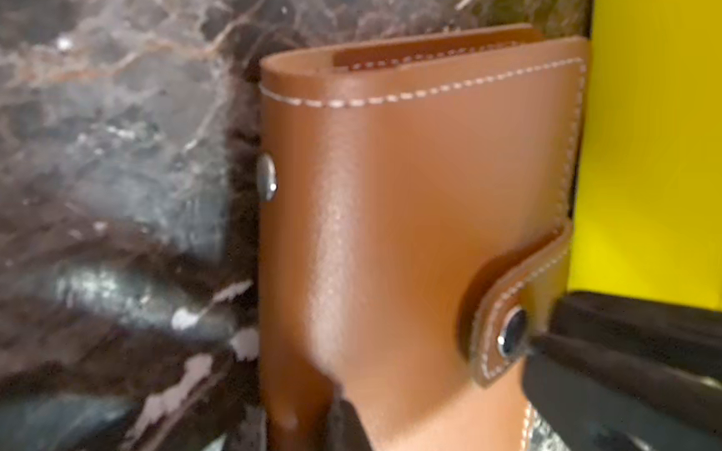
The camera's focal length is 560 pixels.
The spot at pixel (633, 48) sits 5.5in from the camera.
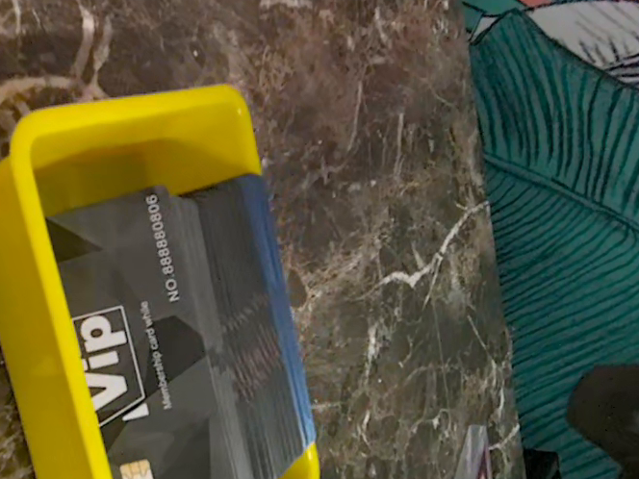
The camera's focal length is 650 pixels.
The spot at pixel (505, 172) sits 25.2in from the camera.
